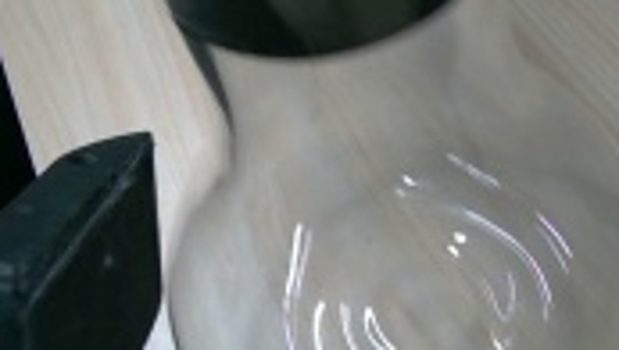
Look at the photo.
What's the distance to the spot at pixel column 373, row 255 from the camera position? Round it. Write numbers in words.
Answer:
Seven inches
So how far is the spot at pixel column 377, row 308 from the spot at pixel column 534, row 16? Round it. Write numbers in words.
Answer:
Four inches
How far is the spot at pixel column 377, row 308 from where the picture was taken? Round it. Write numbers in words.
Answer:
Seven inches
